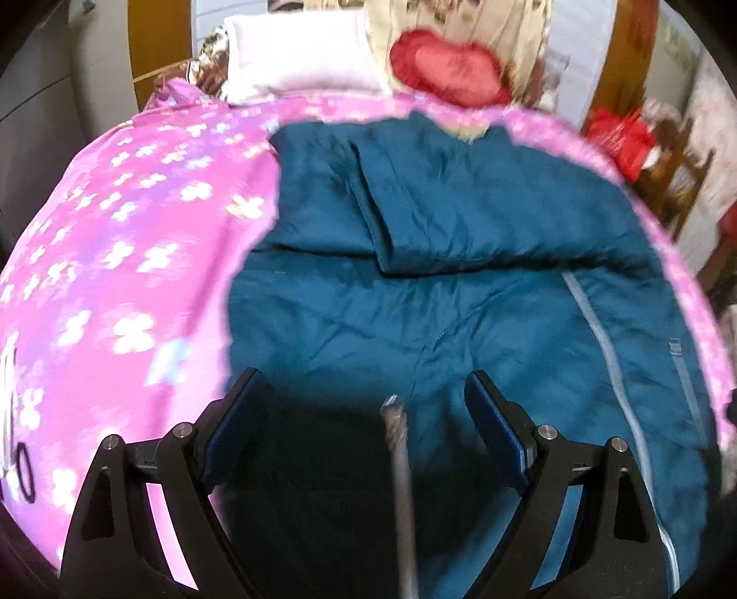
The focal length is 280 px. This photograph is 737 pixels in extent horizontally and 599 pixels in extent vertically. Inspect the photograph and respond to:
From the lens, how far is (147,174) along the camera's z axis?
0.956 feet

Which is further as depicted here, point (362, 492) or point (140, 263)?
point (140, 263)

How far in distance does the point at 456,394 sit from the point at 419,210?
11.4 cm

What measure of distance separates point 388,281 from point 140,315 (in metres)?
0.186

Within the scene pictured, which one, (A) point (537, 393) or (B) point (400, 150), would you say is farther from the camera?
(B) point (400, 150)

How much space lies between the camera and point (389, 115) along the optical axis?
0.458 metres

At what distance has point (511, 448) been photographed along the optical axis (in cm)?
6.5

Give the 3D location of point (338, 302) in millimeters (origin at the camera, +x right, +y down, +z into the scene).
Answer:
(-15, 1, 167)

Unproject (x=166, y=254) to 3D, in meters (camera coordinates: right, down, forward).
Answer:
(-0.176, -0.042, 0.204)

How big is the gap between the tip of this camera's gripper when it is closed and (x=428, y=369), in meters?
0.042

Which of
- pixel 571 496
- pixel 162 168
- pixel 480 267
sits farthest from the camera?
pixel 162 168

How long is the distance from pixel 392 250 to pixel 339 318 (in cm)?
5.1

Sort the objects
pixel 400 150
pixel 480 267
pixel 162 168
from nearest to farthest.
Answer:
pixel 480 267 < pixel 400 150 < pixel 162 168

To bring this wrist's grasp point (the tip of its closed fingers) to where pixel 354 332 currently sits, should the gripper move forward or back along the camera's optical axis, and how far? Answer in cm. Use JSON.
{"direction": "forward", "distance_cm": 2.9}

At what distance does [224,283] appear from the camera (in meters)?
0.189

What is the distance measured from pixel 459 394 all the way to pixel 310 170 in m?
0.196

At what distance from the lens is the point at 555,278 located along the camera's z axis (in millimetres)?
192

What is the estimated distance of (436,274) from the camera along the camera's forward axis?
0.180 meters

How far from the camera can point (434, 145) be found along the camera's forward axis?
0.791ft

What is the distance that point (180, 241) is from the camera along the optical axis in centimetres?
21.3

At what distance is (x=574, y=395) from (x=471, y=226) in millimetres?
130

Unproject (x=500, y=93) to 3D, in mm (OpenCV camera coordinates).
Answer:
(483, -741, 721)

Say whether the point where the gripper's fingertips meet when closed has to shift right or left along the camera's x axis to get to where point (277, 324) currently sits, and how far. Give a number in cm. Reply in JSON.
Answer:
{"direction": "left", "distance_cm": 4.9}

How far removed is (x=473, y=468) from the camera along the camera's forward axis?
0.390 ft

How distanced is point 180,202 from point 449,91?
0.870 meters

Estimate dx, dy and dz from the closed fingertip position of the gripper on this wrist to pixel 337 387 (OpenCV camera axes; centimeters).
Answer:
(-1.4, 1.0, 1.2)
